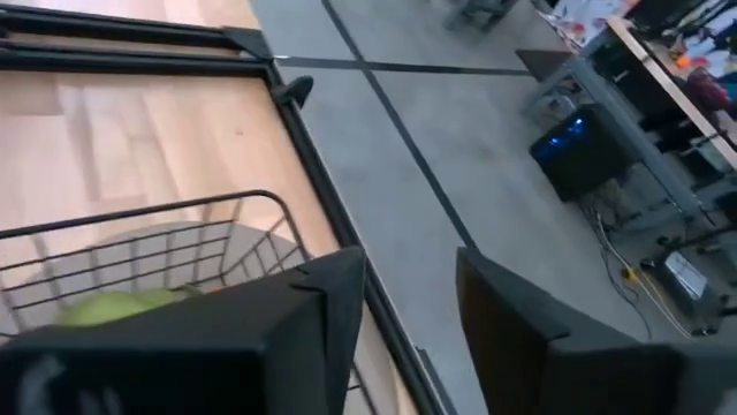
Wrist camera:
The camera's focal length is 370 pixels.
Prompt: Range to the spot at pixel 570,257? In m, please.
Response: The distance from the camera to the spot at pixel 570,257 is 2.299 metres.

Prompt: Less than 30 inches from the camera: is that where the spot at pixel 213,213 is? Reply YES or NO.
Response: YES

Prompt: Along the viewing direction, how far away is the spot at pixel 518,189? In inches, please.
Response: The z-distance from the camera to the spot at pixel 518,189 is 94.3 inches.

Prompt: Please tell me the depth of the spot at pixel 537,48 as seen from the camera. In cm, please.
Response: From where the picture was taken, the spot at pixel 537,48 is about 395.0 centimetres away.

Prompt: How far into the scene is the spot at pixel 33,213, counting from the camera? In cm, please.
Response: The spot at pixel 33,213 lies at roughly 32.8 centimetres from the camera.

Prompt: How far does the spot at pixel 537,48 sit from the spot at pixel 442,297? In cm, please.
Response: The spot at pixel 442,297 and the spot at pixel 537,48 are 342.8 centimetres apart.

